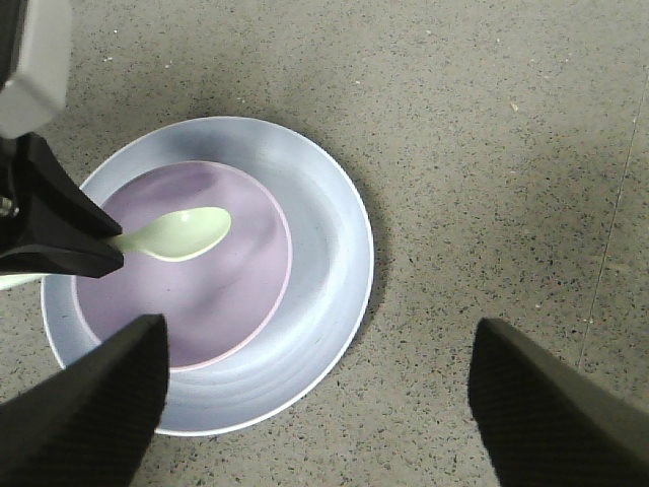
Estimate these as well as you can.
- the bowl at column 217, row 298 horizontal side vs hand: Left
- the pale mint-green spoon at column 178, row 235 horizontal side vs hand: Left
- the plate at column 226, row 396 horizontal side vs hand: Left
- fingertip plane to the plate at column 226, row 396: 15.1 centimetres
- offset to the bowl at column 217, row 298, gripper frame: Left by 7.0 centimetres, down by 9.6 centimetres, forward by 19.9 centimetres
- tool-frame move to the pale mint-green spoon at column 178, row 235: Left by 8.5 centimetres, down by 4.2 centimetres, forward by 17.9 centimetres
